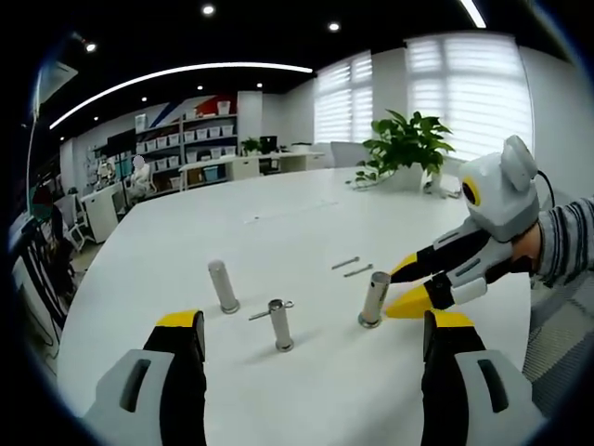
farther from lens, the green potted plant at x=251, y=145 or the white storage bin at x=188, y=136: white storage bin
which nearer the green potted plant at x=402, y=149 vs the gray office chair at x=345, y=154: green potted plant
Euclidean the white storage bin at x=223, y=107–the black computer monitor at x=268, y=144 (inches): 82.7
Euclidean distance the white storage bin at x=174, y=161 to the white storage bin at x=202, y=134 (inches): 38.4
